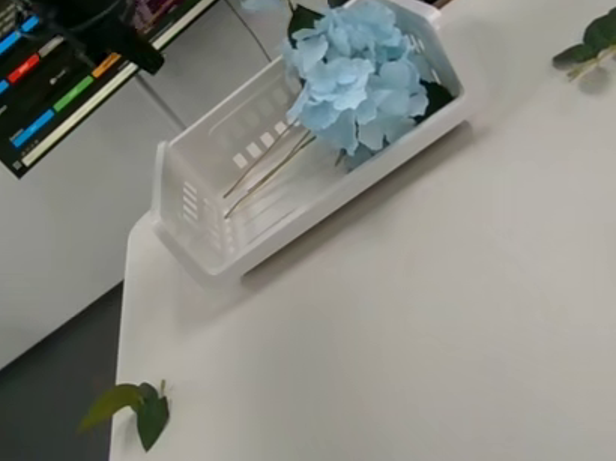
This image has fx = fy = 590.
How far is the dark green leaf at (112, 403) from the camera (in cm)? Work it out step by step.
True span ≈ 5.8 cm
Edge pixels: (88, 413), (142, 391)
Span in the image = sqrt((142 - 88)^2 + (413 - 391)^2) = 58 px
Depth = focal length * true span / span in the image = 590 * 5.8 / 58 = 59.0 cm
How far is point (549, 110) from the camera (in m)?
0.548
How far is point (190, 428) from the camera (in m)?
0.552
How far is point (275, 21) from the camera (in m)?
2.318
